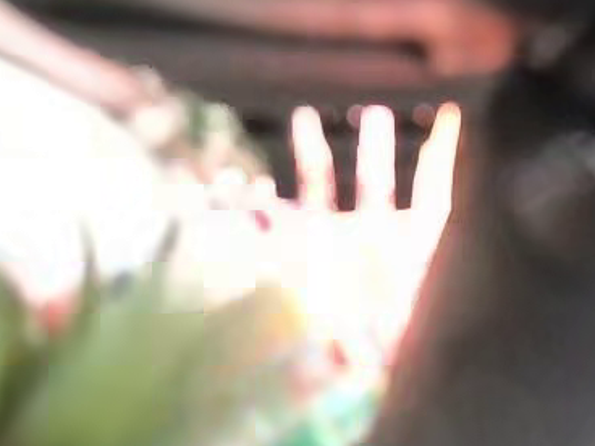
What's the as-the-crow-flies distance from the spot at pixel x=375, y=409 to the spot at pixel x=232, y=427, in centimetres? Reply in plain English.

The distance of the spot at pixel x=375, y=409 from the spot at pixel x=232, y=427 is about 34.0 cm.

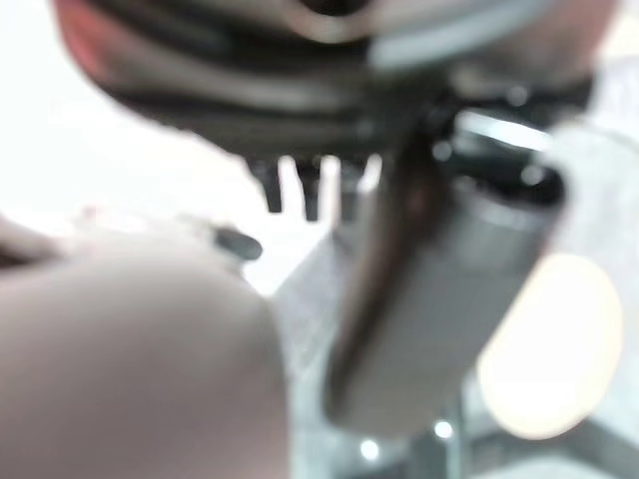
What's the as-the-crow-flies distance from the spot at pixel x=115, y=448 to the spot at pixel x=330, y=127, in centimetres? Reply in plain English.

The distance of the spot at pixel x=115, y=448 from the spot at pixel x=330, y=127 is about 8.3 cm.

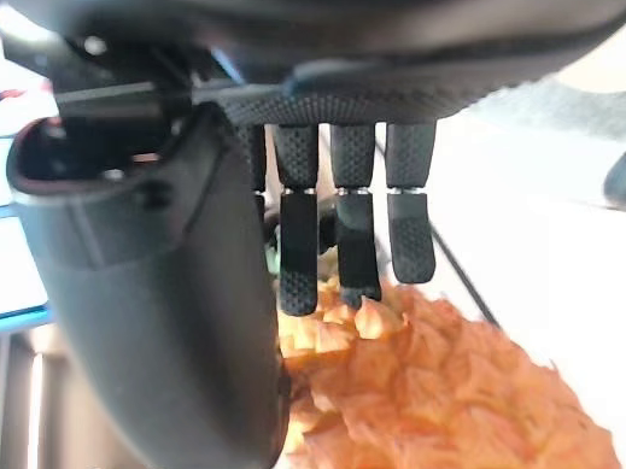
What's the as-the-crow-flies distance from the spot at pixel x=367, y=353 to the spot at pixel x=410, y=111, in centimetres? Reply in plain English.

The distance of the spot at pixel x=367, y=353 from the spot at pixel x=410, y=111 is about 7.6 cm.

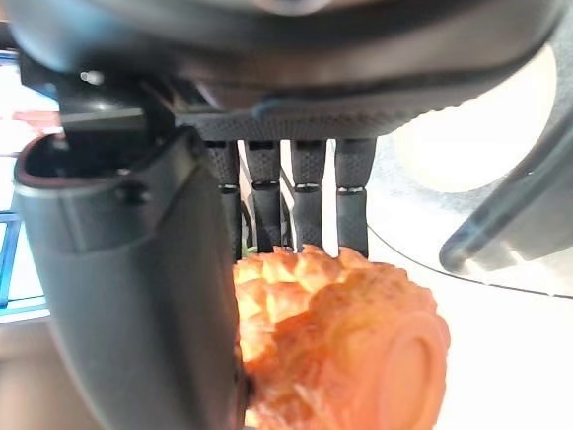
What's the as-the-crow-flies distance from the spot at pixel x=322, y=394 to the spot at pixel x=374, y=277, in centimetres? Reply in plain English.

The distance of the spot at pixel x=322, y=394 from the spot at pixel x=374, y=277 is about 4.1 cm.

